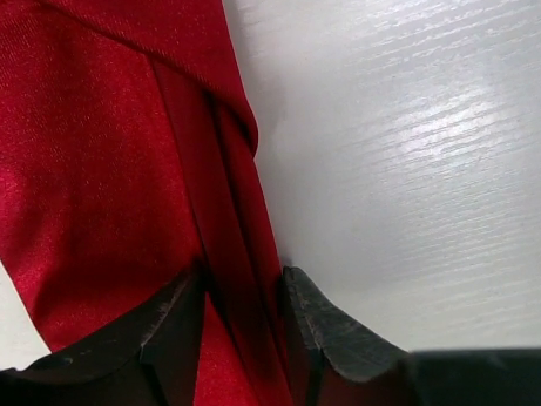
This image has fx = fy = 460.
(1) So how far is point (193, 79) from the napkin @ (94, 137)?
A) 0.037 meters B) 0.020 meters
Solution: A
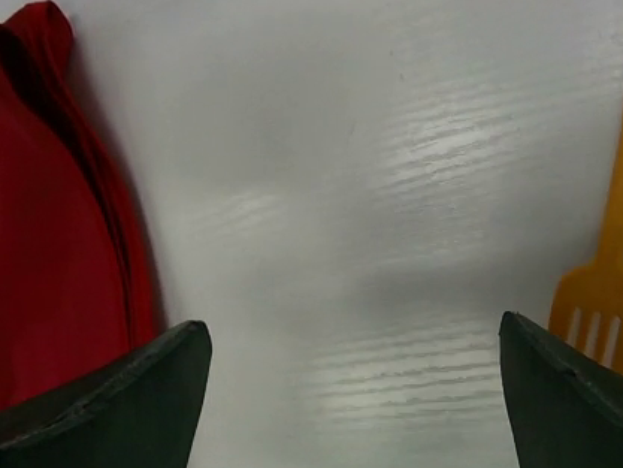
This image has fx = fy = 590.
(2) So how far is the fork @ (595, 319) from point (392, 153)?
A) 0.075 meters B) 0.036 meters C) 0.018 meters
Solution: A
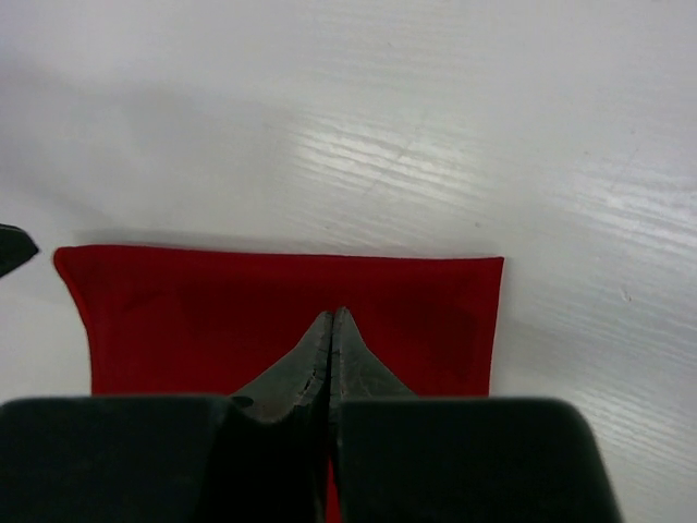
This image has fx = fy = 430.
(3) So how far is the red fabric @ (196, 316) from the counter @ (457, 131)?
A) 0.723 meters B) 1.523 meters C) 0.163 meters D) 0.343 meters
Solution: C
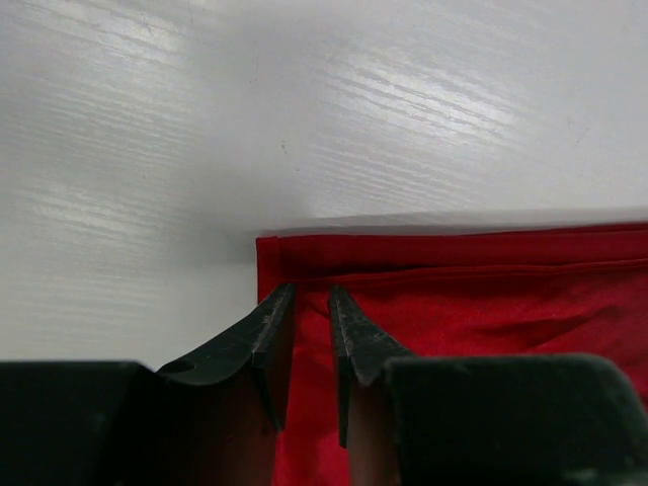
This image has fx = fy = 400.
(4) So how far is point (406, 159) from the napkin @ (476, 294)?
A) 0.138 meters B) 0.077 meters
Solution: B
